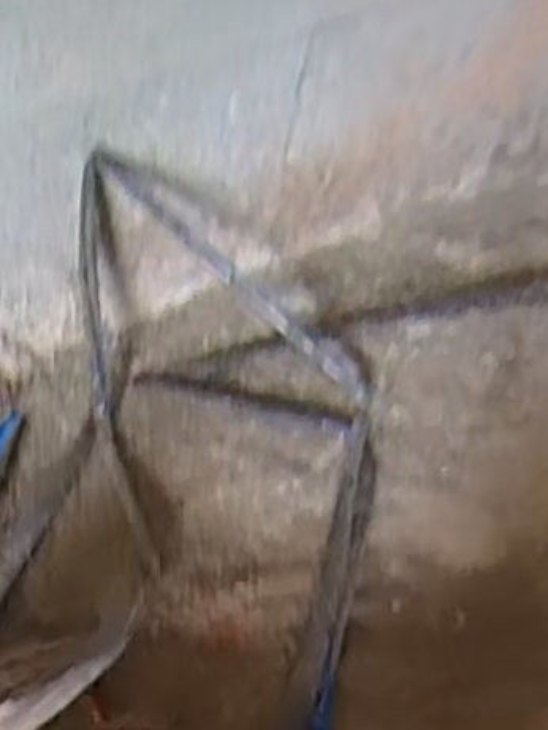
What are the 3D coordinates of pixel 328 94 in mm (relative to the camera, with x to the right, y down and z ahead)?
(39, -215, 909)

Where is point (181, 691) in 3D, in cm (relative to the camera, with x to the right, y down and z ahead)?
(-4.9, 17.6, 52.9)

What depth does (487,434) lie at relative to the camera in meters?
0.76

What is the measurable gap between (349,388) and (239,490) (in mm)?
134

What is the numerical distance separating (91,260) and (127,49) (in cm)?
14.1

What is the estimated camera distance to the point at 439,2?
3.050 feet

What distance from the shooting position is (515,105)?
1.06 m

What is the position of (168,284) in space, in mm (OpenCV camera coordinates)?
(-88, -63, 849)

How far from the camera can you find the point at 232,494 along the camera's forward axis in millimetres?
692

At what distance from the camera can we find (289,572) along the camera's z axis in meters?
0.62

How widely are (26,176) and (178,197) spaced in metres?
0.14

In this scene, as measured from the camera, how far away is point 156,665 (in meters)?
0.54

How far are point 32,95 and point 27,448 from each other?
9.23 inches

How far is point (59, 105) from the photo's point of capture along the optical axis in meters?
0.72

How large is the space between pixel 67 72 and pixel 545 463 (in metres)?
0.42

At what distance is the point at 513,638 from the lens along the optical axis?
58.4 cm

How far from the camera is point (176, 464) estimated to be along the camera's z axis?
716mm

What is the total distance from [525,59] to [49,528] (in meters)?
0.65
